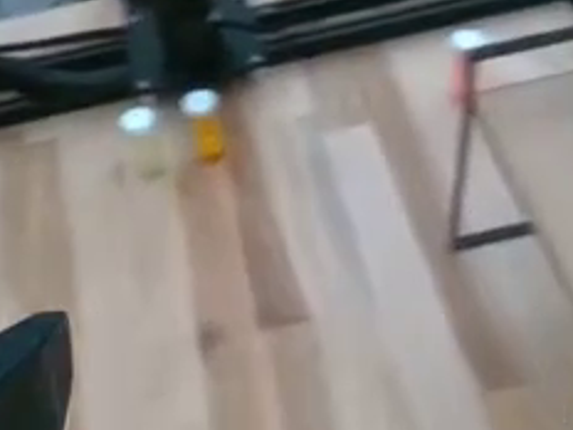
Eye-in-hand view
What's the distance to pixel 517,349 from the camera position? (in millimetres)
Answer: About 544 millimetres from the camera.
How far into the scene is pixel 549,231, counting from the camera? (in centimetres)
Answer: The depth is 42.1 centimetres.
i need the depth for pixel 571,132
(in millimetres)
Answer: The camera is 465 millimetres from pixel 571,132.
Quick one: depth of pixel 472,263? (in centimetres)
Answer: 59.4 centimetres, roughly.
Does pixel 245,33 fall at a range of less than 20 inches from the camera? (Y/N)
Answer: N
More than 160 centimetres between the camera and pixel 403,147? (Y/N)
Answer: N
